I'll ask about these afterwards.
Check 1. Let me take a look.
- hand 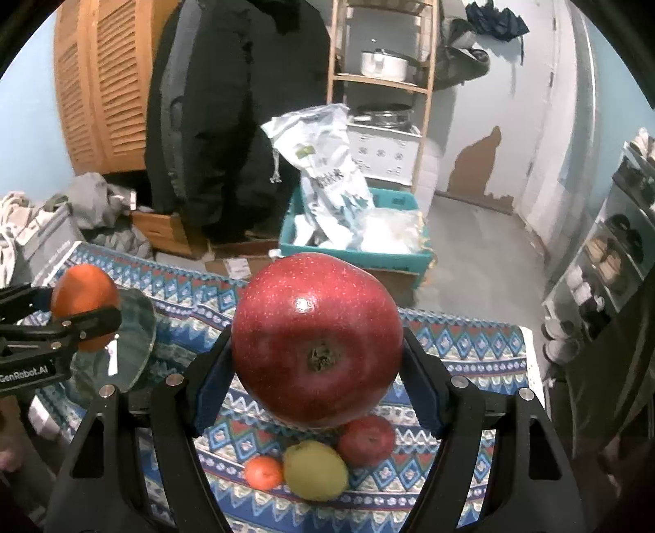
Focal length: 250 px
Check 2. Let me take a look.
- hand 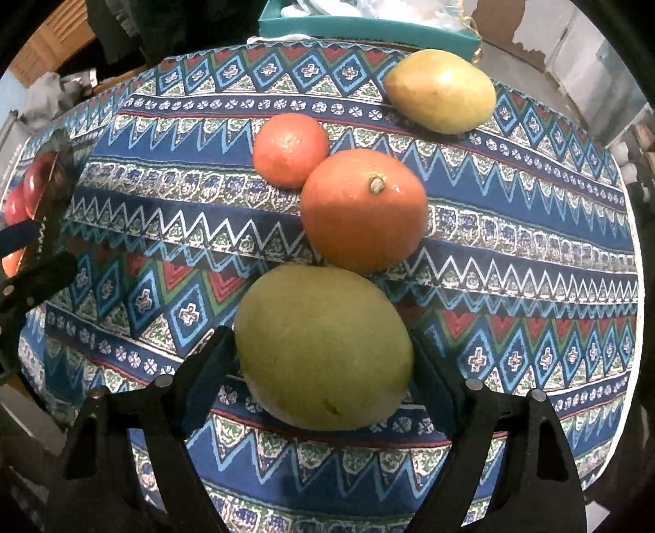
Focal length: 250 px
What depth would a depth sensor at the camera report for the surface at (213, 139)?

Roughly 16.4 cm.

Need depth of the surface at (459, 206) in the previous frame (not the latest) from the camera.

I'd say 142.9 cm.

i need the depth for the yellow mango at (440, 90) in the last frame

Its depth is about 11.2 cm.

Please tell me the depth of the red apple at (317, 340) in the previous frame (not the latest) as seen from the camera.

Somewhere near 7.3 cm.

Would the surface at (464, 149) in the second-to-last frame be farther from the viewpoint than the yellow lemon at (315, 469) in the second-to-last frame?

Yep

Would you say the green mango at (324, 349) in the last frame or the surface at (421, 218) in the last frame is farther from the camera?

Probably the surface at (421, 218) in the last frame.

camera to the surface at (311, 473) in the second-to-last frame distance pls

Looks like 19.3 cm.

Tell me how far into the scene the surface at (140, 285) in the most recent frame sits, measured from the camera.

Looks like 13.9 cm.

